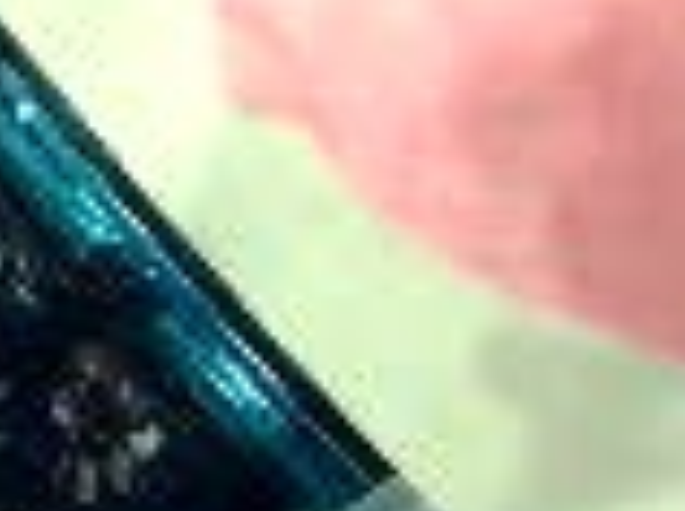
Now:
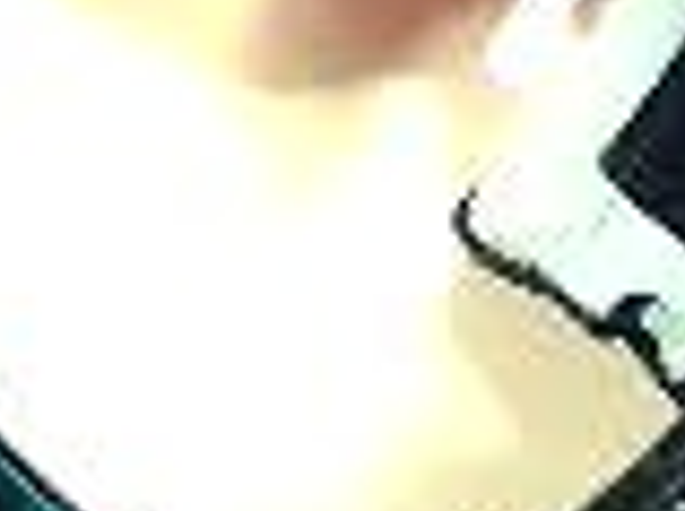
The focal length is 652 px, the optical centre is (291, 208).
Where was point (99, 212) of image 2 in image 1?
out of view
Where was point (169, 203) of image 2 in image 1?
out of view
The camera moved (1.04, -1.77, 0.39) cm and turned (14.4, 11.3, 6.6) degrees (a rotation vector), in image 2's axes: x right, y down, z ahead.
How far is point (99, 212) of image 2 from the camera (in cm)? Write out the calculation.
In image 1: out of view, so can't triangulate
Depth by eye ≈ 19.9 cm
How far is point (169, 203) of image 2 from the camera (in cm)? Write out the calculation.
In image 1: out of view, so can't triangulate
Depth by eye ≈ 19.0 cm
